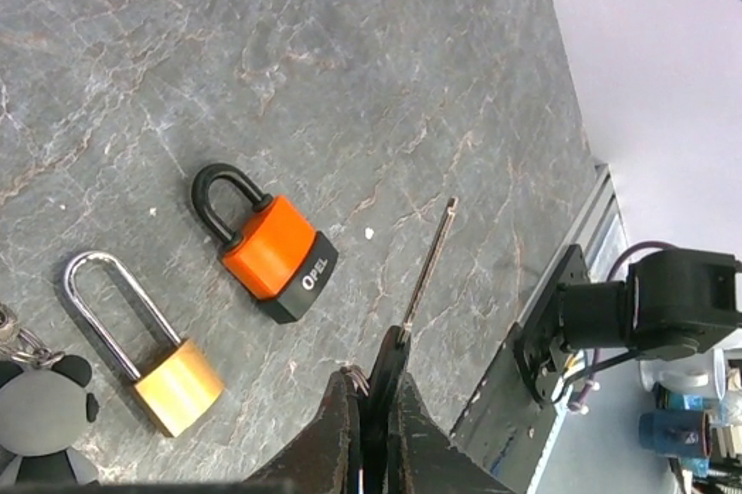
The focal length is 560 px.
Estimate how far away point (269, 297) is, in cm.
24.4
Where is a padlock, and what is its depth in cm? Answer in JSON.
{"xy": [183, 385], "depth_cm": 21.0}
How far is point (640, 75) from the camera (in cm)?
64.8
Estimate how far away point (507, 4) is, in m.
0.517
